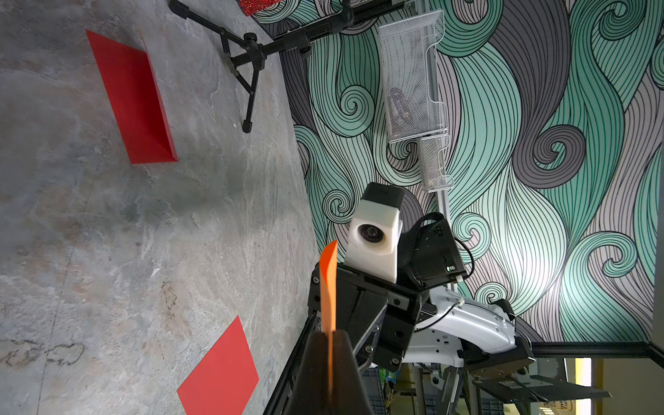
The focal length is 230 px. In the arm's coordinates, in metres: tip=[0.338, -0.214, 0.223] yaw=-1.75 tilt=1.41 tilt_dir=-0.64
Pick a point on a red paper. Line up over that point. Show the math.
Red paper: at (218, 388)
Going straight down, the gripper lands at: (20, 360)
Offset right in the picture ≈ 0.205 m
Offset up in the picture ≈ -0.016 m
Picture right, in the arm's axes = (cos(yaw), sin(yaw)) = (cos(-1.75), sin(-1.75)) = (-0.178, -0.984)
Picture up, in the arm's axes = (-sin(yaw), cos(yaw)) = (0.984, -0.178)
Move = offset right × picture right + offset up × picture up = 0.205 × (-0.178, -0.984) + (-0.016) × (0.984, -0.178) = (-0.052, -0.199) m
Goal = tip + move = (0.338, -0.214) + (-0.052, -0.199) = (0.286, -0.413) m
Length of the move = √((-0.052)² + (-0.199)²) = 0.206 m
Already lined up (within 0.02 m)? 0.206 ≥ 0.02, so no
